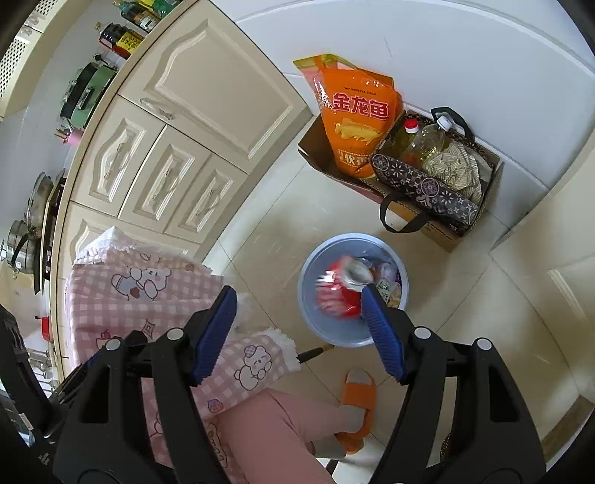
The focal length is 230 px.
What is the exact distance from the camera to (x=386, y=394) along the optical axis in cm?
55.4

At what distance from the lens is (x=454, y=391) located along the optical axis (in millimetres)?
453

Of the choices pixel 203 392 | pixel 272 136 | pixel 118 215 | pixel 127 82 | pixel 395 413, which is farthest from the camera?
pixel 272 136

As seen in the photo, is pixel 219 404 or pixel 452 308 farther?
pixel 452 308

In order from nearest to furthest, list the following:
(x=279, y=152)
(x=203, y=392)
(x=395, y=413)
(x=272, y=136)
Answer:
(x=203, y=392), (x=395, y=413), (x=272, y=136), (x=279, y=152)

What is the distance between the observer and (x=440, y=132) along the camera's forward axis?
0.390 meters

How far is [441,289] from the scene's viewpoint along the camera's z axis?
1.892 ft

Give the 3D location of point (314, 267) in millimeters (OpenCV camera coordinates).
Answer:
(36, 92, 543)

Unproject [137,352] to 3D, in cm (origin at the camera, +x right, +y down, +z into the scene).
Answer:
(-6.5, 4.9, 6.5)

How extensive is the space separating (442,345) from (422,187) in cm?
41.8

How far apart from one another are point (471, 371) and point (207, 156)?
92.5 cm

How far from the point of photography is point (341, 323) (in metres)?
0.554

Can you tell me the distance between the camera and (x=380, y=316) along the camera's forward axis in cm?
9.0

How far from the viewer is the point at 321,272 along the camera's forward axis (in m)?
0.571

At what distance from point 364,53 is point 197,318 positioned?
546mm

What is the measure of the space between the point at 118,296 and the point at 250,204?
32.30 inches

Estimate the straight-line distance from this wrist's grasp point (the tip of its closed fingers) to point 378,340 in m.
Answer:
0.055

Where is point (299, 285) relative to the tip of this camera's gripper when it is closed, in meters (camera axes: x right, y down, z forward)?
(0.000, 0.095, 0.396)

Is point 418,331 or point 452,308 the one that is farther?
point 452,308

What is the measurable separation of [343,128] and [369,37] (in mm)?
292

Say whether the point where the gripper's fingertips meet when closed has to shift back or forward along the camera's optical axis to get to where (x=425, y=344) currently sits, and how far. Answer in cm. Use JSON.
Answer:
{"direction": "back", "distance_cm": 6.3}

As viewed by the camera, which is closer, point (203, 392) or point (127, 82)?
point (203, 392)

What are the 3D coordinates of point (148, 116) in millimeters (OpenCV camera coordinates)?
(-493, -369, 568)

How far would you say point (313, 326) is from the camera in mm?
479

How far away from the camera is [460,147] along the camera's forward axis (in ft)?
1.305

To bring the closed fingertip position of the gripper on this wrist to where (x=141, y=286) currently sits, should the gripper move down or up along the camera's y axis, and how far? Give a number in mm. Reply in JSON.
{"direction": "down", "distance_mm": 66}

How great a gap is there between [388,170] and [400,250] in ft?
1.058
